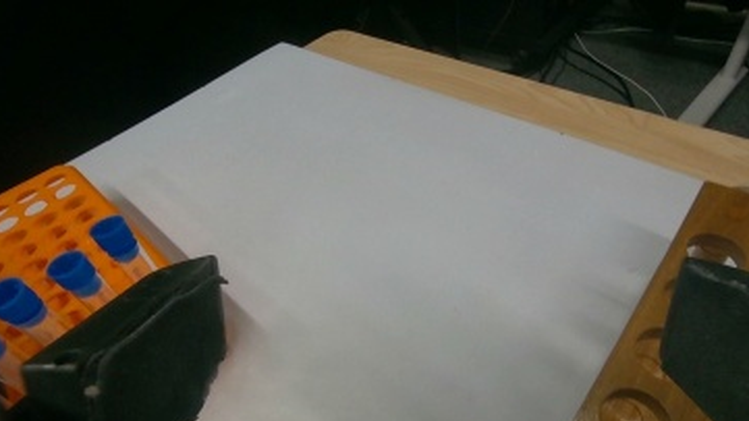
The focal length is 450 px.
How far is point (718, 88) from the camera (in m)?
1.393
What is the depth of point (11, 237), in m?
0.330
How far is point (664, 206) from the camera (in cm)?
32.6
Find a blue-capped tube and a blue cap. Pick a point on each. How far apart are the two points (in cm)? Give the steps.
Blue-capped tube: at (73, 274), depth ≈ 20.1 cm
Blue cap: at (111, 233), depth ≈ 21.0 cm
Gap in the image plane ≈ 2.2 cm
Depth gap = 21.0 − 20.1 = 0.9 cm
Straight-line distance = √(gap in the image plane² + depth gap²) = √(2.2² + 0.9²) = 2.4 cm
